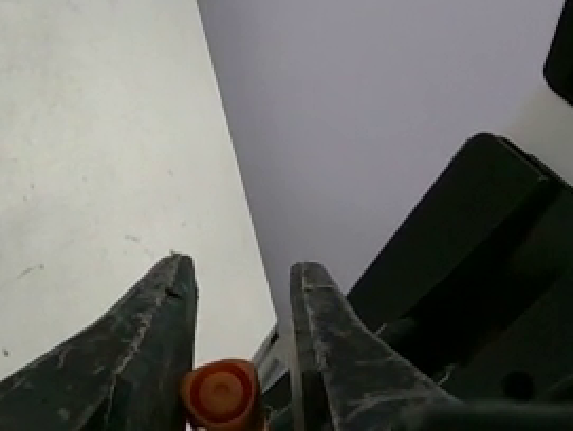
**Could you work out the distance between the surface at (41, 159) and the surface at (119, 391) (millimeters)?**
357

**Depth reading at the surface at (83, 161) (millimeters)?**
469

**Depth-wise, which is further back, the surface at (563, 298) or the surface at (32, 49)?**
surface at (32, 49)

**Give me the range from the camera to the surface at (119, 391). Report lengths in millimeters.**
90

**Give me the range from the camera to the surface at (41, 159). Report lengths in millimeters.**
427

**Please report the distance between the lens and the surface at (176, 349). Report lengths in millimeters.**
130

